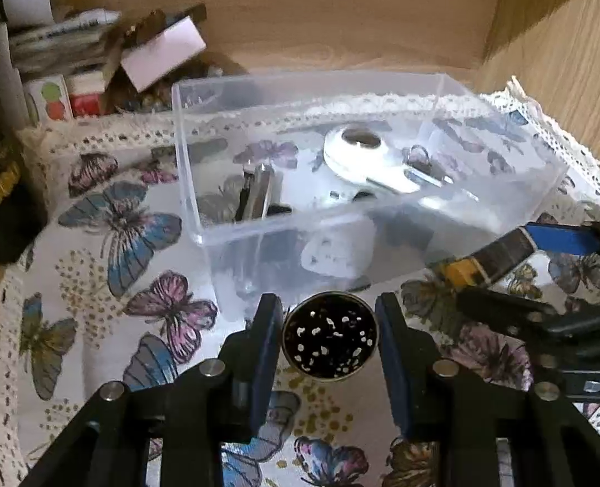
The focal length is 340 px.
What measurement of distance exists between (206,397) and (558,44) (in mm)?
516

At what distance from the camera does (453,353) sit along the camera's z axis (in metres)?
0.174

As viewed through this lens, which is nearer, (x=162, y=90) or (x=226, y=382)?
(x=226, y=382)

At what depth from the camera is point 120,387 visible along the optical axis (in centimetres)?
7.2

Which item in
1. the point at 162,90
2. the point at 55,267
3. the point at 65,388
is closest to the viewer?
the point at 65,388

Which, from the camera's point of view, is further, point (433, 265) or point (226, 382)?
point (433, 265)

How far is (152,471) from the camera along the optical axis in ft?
0.393

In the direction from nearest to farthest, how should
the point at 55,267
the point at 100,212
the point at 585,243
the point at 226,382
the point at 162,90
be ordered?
the point at 226,382, the point at 585,243, the point at 55,267, the point at 100,212, the point at 162,90

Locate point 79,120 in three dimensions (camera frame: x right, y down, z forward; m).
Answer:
(-0.174, -0.090, 0.212)

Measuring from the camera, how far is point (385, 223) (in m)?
0.158

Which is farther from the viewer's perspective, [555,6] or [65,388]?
[555,6]

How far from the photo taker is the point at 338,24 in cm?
34.0

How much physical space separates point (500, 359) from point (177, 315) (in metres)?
0.188

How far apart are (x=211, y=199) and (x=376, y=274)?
0.422 feet

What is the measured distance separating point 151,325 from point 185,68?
23.5cm

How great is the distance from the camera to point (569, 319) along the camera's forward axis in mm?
105

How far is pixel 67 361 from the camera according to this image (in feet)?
0.479

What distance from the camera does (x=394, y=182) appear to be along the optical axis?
0.243m

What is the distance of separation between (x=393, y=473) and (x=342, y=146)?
8.43 inches

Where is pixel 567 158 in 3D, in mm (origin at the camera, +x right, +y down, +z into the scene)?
(352, -107, 338)

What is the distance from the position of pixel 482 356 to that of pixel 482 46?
482mm

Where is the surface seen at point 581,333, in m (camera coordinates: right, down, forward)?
(0.110, 0.039, 0.098)

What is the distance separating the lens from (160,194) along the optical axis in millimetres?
237
